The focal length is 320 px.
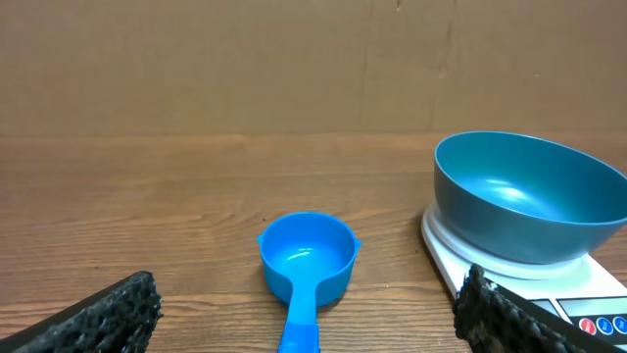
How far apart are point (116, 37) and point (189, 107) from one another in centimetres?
15.3

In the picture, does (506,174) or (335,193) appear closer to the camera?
(506,174)

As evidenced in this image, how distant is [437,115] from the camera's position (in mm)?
631

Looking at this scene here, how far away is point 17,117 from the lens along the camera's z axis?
1.844ft

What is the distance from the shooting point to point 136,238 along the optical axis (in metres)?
0.351

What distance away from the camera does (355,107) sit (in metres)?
0.608

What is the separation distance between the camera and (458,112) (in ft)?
2.073

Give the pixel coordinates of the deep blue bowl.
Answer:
[530, 208]

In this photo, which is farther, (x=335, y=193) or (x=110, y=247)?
(x=335, y=193)

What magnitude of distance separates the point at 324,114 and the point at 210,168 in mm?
240

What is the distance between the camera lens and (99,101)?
22.10 inches

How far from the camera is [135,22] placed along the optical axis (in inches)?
19.92

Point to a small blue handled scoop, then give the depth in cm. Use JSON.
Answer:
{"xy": [306, 265], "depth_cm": 30.9}

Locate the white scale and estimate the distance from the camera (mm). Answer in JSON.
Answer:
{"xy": [446, 260], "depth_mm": 304}

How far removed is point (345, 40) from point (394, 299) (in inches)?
17.05

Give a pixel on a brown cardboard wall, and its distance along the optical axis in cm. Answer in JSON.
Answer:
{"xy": [293, 59], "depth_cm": 55.6}

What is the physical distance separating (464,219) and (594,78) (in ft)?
1.929

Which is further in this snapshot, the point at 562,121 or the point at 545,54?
the point at 562,121

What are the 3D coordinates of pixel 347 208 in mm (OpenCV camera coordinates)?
(42, 40, 410)

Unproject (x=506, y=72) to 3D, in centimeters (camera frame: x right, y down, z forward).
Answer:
(36.6, -20.0, 60.0)

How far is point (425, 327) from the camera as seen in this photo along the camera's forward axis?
0.267m
